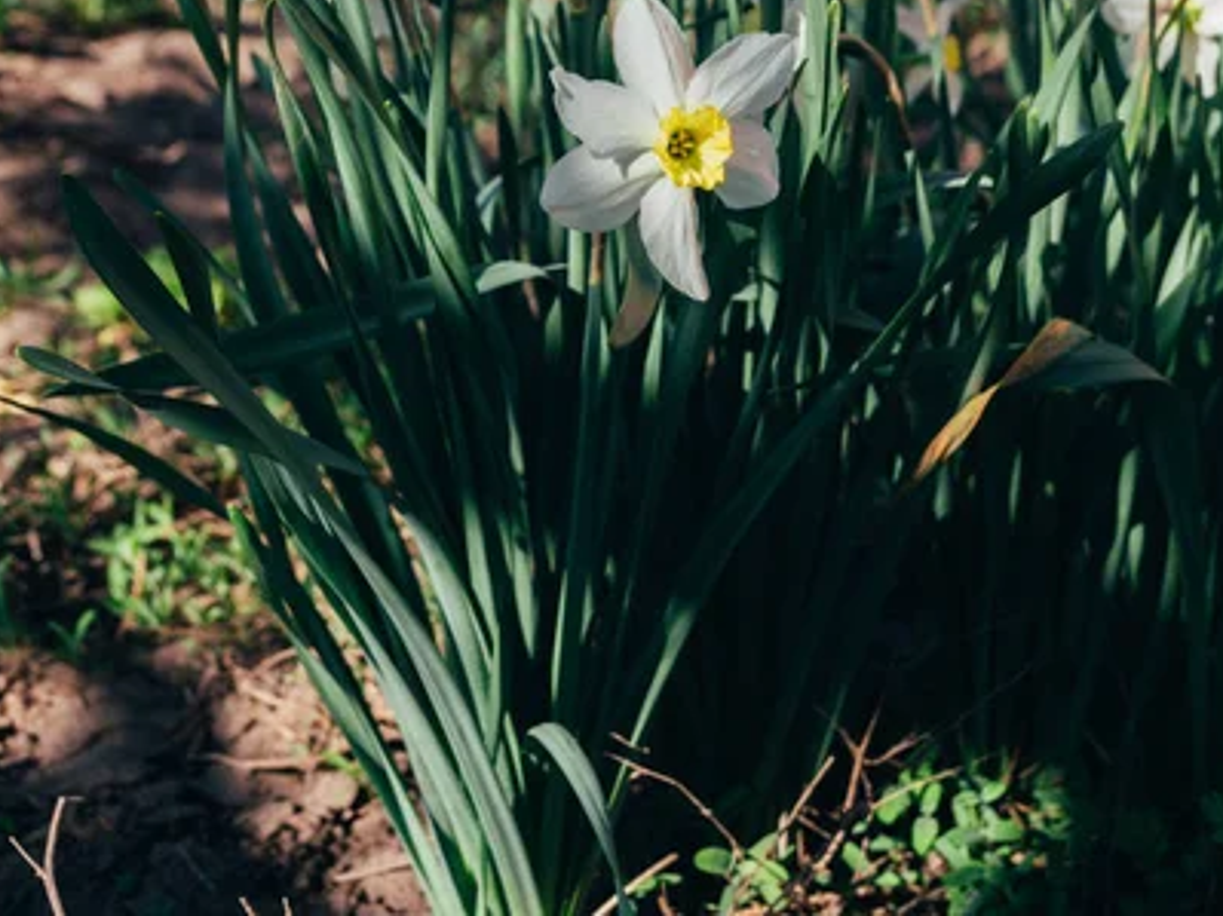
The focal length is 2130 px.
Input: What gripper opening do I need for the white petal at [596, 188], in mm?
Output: ~22 mm
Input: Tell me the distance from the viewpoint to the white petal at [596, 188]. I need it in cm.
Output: ~57.5 cm
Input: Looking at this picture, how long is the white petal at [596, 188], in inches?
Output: ~1.3 in
